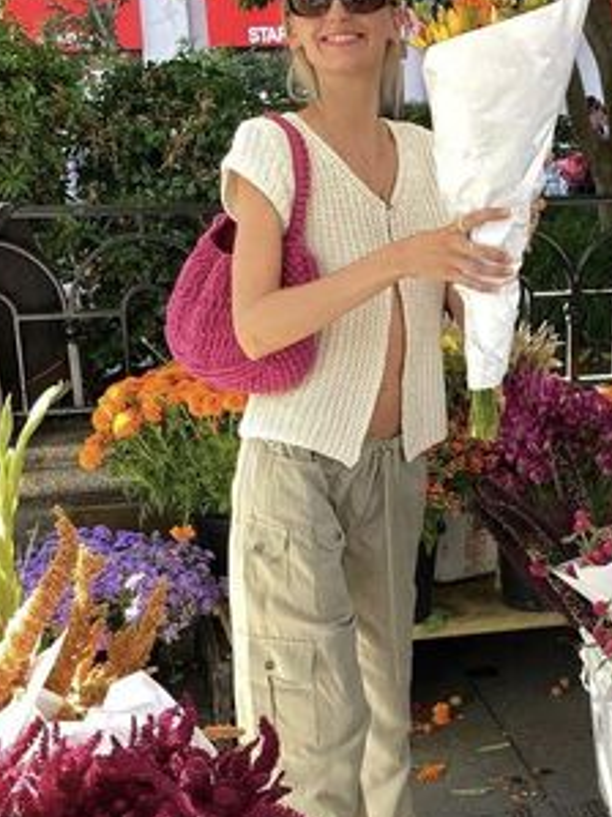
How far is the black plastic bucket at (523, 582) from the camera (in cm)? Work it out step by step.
Edges: (501, 551), (524, 609)
Actual size ≈ 18.1 cm
Size in pixels = √((524 - 501)² + (609 - 551)²) = 62 px
Focal length ≈ 1330 px
Depth = focal length · actual size / size in pixels = 1330 · 18.1 / 62 = 388.3 cm
